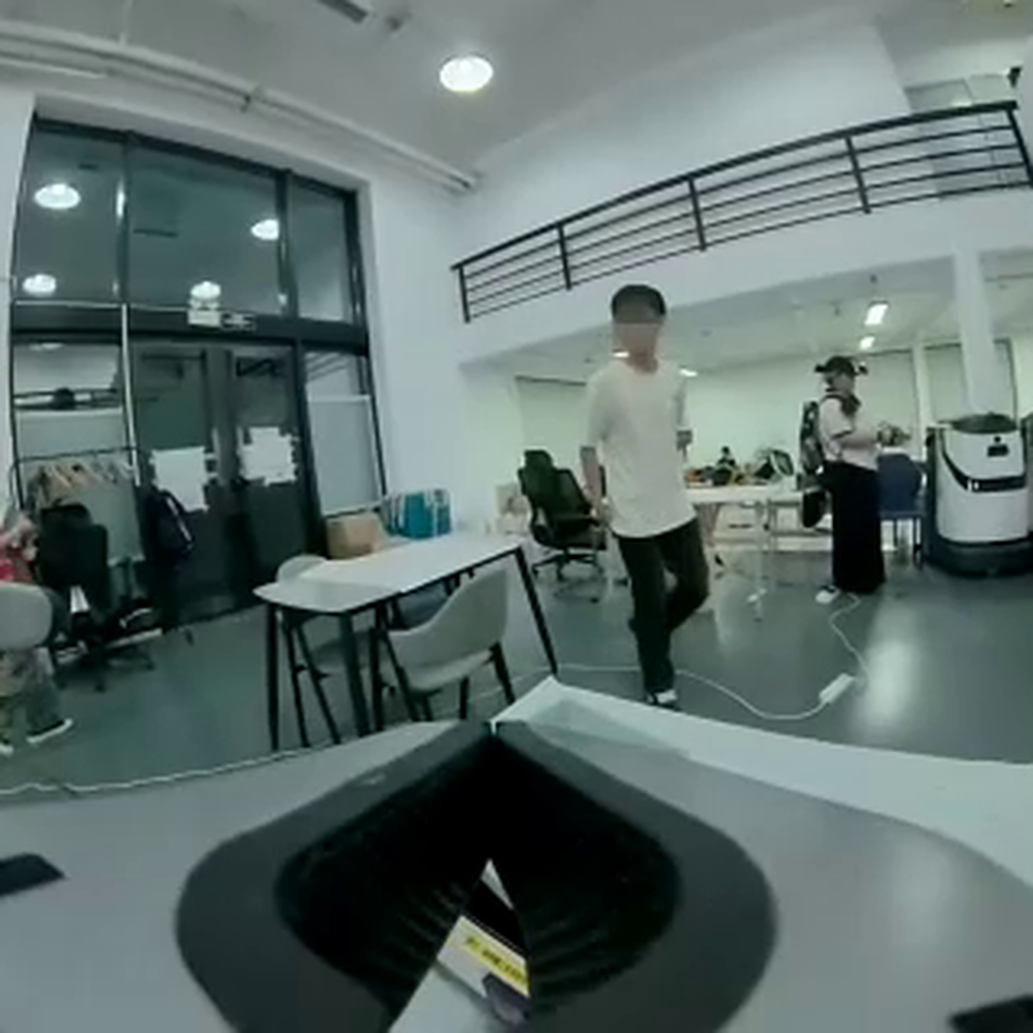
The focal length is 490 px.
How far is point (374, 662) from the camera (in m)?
1.592
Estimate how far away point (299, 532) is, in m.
4.962
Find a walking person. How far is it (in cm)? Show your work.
Location: (642, 474)
Edge pixels: (596, 504), (686, 492)
Apparent span = √((686 − 596)² + (504 − 492)²) = 91 px
Physical span ≈ 37.9 cm
Depth = focal length × physical span / apparent span = 490 × 37.9 / 91 = 204.1 cm
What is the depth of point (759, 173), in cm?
392.1
